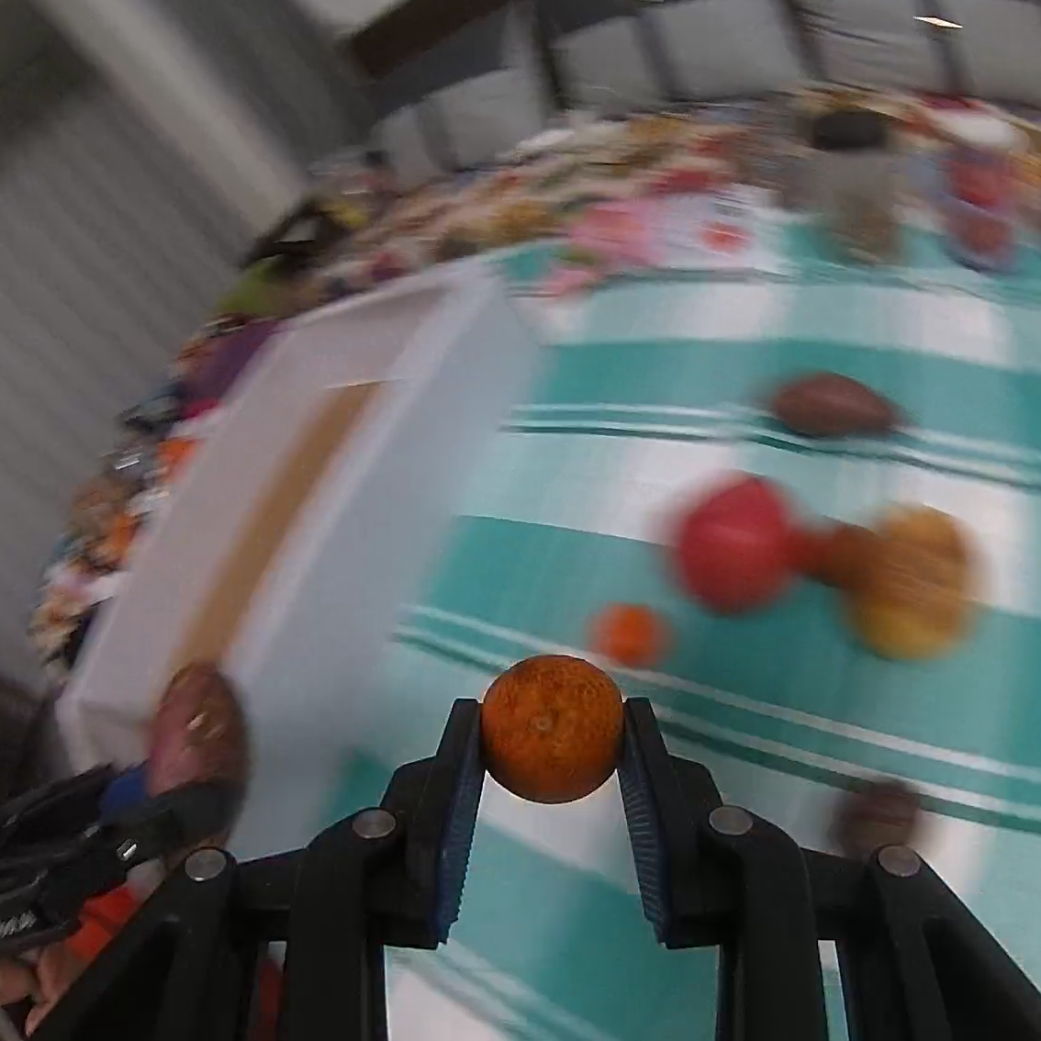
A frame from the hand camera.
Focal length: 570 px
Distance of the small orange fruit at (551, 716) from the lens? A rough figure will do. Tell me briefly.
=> The range from the camera to the small orange fruit at (551, 716) is 110 millimeters.
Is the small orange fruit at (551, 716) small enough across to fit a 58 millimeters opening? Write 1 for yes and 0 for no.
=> 1
